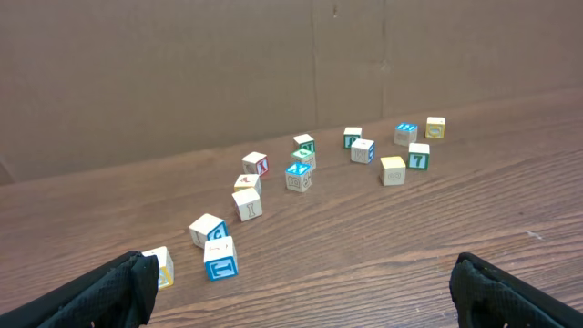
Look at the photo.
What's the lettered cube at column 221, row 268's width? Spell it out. three centimetres
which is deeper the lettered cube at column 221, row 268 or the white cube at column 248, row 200 the white cube
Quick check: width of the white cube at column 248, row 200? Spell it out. three centimetres
